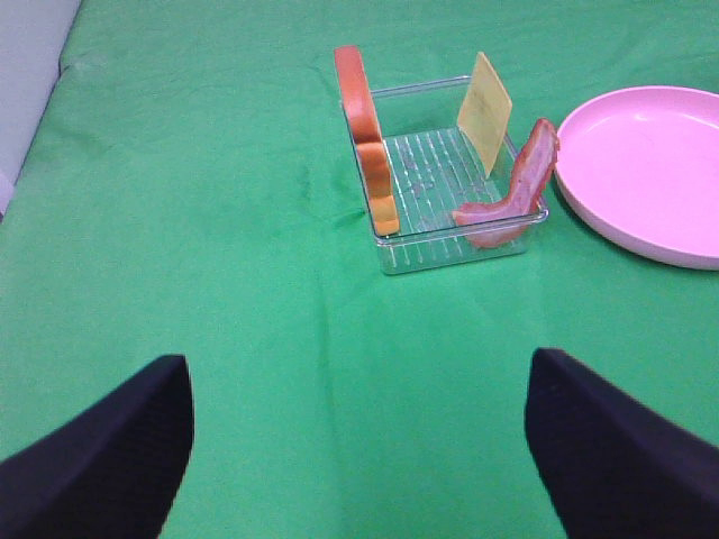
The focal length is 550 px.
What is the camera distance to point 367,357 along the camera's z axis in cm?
40.2

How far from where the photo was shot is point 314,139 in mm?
567

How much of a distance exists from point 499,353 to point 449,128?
0.838 ft

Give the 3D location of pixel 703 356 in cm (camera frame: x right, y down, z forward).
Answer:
(23.9, 7.7, 38.6)

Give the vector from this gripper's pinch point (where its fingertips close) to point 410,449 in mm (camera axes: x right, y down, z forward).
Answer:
(34, 100, 237)

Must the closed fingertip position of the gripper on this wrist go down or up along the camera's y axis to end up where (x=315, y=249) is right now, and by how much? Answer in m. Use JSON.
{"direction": "up", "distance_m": 0.027}

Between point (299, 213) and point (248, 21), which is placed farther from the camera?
point (248, 21)

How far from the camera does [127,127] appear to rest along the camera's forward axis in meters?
0.601

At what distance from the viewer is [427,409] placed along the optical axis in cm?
37.4

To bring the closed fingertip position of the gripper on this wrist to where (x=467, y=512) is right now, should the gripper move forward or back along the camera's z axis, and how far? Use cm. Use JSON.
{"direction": "forward", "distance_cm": 21.1}

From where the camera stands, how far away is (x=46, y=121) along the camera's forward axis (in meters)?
0.618

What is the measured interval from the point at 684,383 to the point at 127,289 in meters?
0.420

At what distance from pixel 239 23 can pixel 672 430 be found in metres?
0.749

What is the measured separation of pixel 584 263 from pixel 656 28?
380 millimetres

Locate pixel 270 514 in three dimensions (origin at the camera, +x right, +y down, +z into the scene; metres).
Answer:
(-0.053, 0.164, 0.338)

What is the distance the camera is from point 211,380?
1.310 ft

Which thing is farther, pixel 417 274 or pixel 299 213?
pixel 299 213

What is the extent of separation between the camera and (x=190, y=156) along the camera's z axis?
1.845ft

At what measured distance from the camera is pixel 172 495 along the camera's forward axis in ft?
0.358

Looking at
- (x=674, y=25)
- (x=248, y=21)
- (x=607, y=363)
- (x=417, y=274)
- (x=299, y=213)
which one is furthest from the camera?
(x=248, y=21)

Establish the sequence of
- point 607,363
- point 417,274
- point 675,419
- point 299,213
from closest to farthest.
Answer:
point 675,419 < point 607,363 < point 417,274 < point 299,213

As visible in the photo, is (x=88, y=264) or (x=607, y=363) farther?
(x=88, y=264)

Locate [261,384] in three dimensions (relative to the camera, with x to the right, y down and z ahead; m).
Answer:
(-0.068, 0.099, 0.394)

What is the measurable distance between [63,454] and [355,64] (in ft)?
1.202

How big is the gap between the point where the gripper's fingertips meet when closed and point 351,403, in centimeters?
27.1

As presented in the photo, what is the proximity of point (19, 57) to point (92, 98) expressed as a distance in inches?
3.11

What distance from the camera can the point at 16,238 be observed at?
0.504 m
